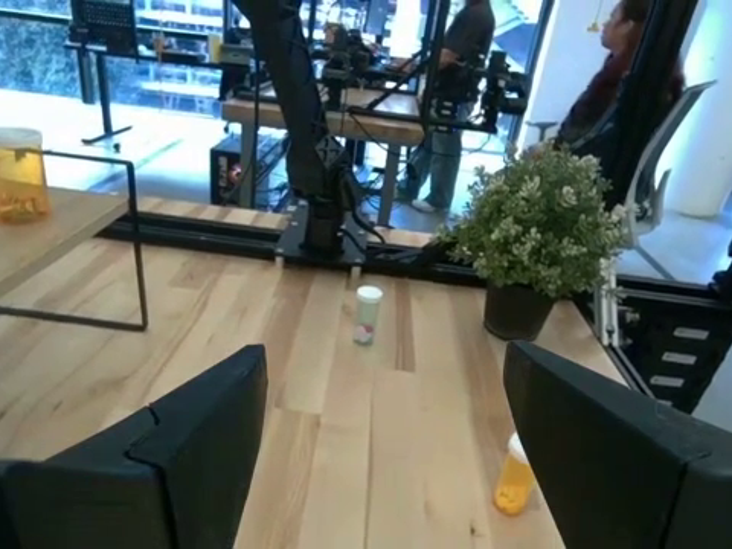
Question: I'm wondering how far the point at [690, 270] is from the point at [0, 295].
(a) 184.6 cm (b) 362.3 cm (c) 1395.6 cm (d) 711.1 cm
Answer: b

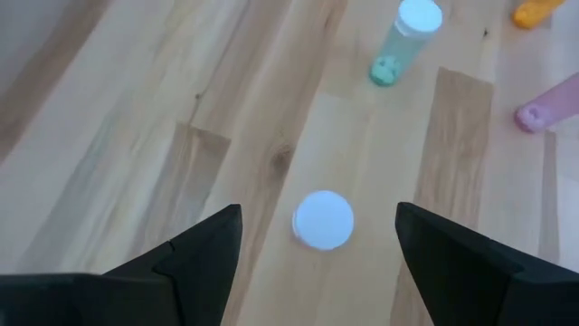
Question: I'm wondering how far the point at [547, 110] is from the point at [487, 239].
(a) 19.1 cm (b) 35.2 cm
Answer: a

